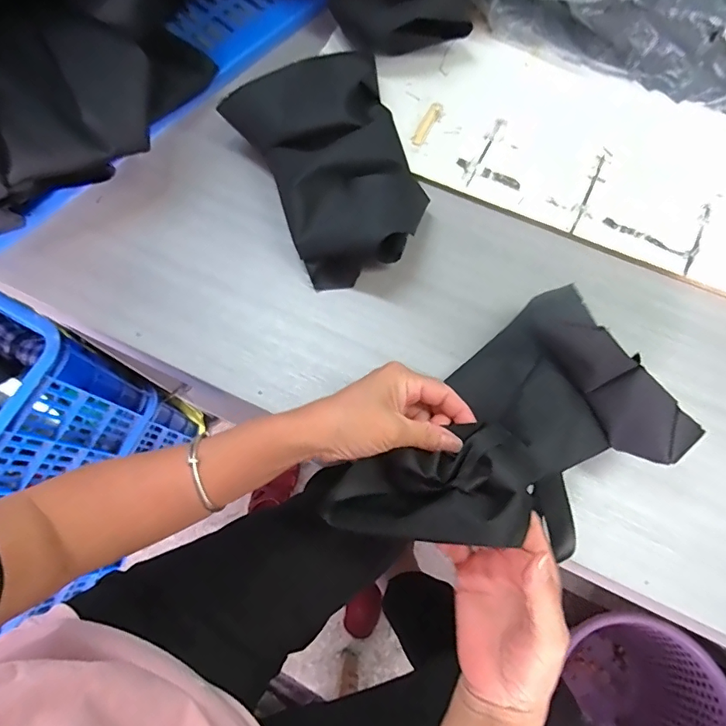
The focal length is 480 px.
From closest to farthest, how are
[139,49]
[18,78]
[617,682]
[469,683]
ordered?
[469,683] < [18,78] < [139,49] < [617,682]

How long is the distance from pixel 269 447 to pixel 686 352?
15.00 inches

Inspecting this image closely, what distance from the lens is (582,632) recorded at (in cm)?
78.2

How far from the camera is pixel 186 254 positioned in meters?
0.471

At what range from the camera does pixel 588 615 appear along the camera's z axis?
79.7cm

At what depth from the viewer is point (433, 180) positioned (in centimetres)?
49.1

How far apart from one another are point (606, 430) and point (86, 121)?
1.675ft

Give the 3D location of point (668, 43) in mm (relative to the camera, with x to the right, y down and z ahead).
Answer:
(318, -332, 496)

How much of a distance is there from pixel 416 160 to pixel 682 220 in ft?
0.898

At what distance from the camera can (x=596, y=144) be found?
0.499 meters

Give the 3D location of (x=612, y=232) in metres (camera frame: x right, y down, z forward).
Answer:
(0.248, -0.130, 0.475)

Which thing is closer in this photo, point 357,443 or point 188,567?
point 357,443

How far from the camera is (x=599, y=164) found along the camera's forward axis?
0.494m

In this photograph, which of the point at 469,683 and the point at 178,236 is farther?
the point at 178,236

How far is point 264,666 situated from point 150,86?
581 mm

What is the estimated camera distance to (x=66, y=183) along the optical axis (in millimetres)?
451

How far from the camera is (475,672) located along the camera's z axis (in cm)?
33.7

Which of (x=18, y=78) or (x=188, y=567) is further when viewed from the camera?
(x=188, y=567)

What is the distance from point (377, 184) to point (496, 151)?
0.149 metres

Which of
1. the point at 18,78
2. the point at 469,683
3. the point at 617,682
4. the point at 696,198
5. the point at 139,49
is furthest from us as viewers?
the point at 617,682

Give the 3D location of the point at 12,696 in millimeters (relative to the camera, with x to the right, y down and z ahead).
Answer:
(-164, 155, 222)

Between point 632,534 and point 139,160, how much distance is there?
58.6cm

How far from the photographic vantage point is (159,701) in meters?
0.321
